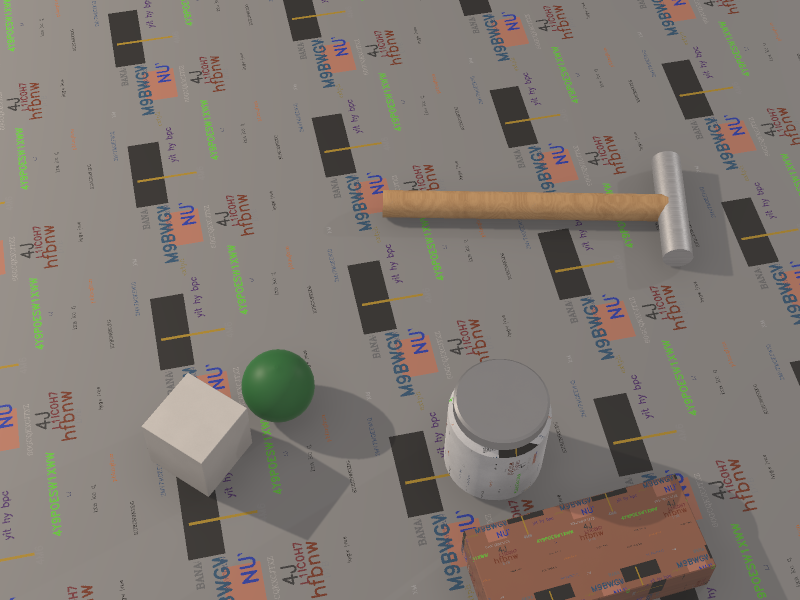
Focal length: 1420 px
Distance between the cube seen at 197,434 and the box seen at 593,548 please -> Roughly 12.4 inches.
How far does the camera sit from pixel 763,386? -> 47.0 inches, roughly.
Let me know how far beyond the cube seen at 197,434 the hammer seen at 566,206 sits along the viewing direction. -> Something like 6.8 inches.
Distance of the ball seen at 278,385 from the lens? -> Estimated at 44.2 inches.
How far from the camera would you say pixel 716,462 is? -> The camera is 45.4 inches from pixel 716,462.
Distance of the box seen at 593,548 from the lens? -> It's 42.1 inches away.
